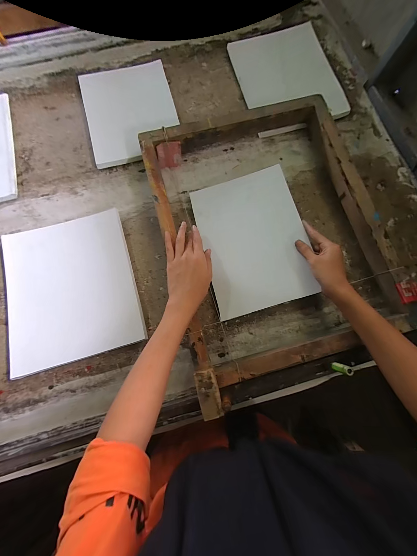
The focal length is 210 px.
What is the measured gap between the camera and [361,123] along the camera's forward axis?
51.1cm

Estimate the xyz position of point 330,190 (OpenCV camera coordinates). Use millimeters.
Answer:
(261, -188, 460)

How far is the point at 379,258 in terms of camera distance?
1.284ft

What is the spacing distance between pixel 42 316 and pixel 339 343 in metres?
0.53

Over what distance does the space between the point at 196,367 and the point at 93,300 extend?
23.6cm

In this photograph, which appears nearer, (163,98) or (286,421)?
(163,98)

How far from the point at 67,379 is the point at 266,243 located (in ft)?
1.46

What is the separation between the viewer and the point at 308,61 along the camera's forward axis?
1.694 feet

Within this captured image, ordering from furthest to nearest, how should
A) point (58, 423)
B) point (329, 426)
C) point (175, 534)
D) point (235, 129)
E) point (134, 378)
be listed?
1. point (329, 426)
2. point (235, 129)
3. point (58, 423)
4. point (134, 378)
5. point (175, 534)

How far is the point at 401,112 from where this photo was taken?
29.77 inches

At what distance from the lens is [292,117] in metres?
0.47

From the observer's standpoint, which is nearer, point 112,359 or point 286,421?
point 112,359

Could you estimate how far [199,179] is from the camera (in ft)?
1.56

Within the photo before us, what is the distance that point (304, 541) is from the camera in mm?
668

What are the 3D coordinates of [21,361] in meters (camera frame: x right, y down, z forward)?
(-0.330, 0.147, 0.378)

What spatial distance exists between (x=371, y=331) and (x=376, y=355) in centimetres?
3.8

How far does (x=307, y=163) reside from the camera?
0.48 metres

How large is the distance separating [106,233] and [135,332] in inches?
7.95

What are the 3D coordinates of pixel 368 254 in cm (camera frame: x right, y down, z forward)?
(30.8, -4.6, 41.4)

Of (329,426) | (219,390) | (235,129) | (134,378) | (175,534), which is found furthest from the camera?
(329,426)

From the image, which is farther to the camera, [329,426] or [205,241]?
[329,426]

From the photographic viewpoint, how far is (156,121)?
48.9 cm

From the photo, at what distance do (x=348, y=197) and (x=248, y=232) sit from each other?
209mm
